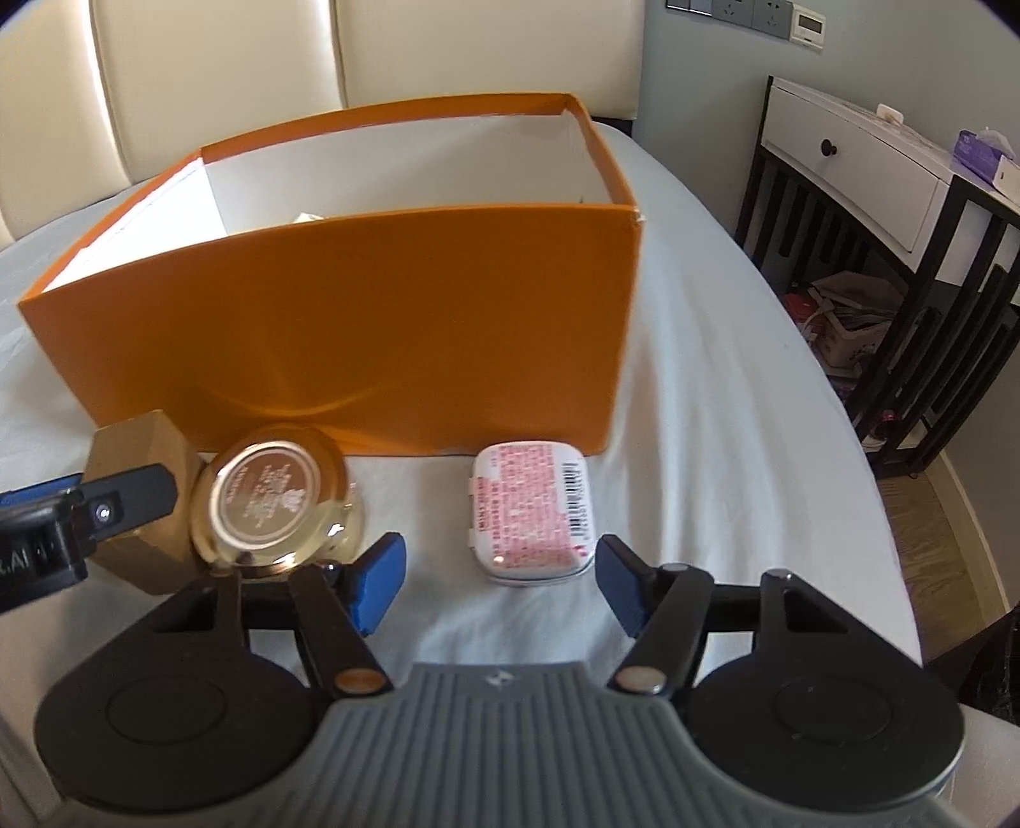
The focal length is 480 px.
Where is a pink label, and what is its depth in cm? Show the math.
Location: (533, 513)
Edges: (477, 522), (559, 500)
Apparent size = sqrt((559 - 477)^2 + (522 - 500)^2) = 85 px
Actual size ≈ 3.2 cm
Distance from the camera = focal length * actual size / apparent size = 480 * 3.2 / 85 = 18.1 cm
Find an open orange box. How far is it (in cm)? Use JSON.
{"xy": [357, 332], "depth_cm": 15.7}
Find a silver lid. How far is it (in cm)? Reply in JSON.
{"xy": [275, 504], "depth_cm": 16.9}
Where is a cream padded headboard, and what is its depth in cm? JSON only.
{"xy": [224, 77], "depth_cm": 50.1}
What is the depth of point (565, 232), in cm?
12.7
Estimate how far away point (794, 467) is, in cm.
20.6
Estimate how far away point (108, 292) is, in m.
0.136
